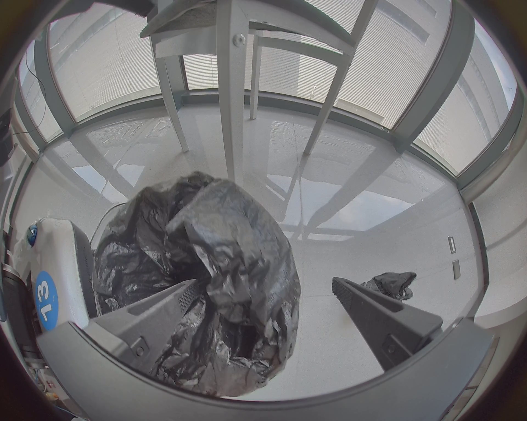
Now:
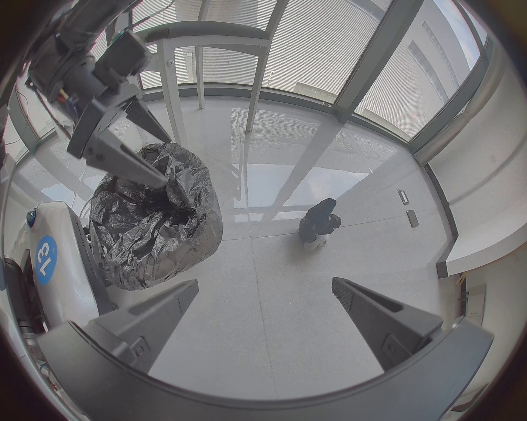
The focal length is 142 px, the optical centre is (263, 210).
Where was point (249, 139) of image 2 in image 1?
[308, 164]
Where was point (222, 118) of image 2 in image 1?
[277, 133]
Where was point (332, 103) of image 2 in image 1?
[390, 129]
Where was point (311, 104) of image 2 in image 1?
[370, 128]
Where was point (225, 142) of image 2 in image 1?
[281, 165]
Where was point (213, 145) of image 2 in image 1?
[266, 167]
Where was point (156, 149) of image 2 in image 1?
[201, 187]
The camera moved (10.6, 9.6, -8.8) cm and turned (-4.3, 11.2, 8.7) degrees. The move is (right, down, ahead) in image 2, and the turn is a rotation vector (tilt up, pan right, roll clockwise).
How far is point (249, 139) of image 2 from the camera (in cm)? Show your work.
In image 1: (308, 164)
Lens distortion: too large to triangulate
Depth ≈ 61.7 cm
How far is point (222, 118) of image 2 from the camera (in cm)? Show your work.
In image 1: (277, 133)
Lens distortion: too large to triangulate
Depth ≈ 64.8 cm
